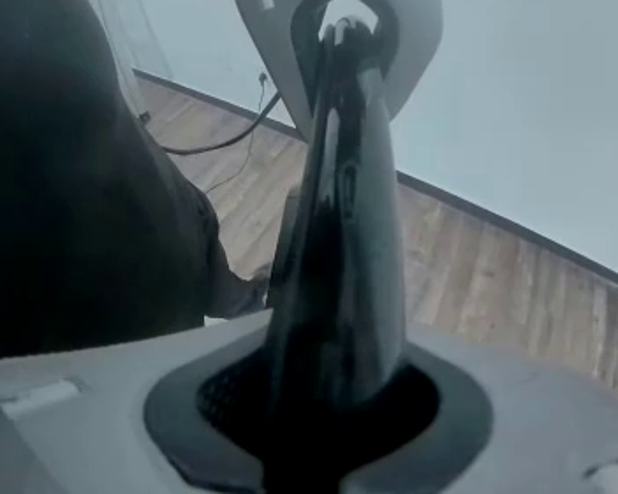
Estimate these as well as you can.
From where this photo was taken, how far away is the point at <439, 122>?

79.4 cm

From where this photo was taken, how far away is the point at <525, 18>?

37.4 cm

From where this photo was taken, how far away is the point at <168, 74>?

136.0 cm

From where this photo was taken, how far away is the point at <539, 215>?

87.5 cm

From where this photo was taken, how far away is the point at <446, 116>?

76.3 cm

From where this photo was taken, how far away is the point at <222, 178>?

122.3 cm

